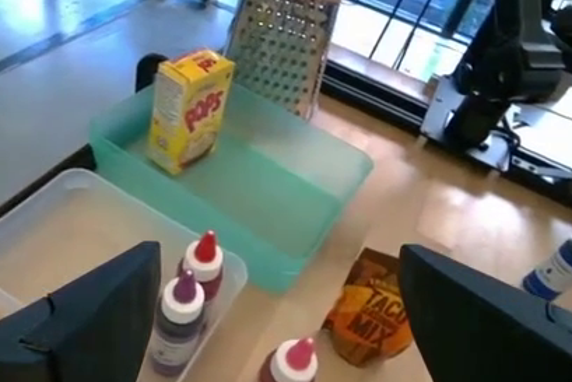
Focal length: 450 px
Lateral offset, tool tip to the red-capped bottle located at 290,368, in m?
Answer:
Right: 0.022 metres
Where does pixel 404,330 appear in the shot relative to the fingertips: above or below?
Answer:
Below
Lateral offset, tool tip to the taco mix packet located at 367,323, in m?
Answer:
Right: 0.094 metres
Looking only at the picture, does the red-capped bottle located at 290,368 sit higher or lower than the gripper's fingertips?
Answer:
Lower
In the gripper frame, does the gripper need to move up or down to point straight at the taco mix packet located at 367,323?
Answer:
Down
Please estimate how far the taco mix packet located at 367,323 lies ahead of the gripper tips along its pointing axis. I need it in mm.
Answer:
206 millimetres
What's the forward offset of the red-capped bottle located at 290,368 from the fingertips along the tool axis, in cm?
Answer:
12.6 centimetres
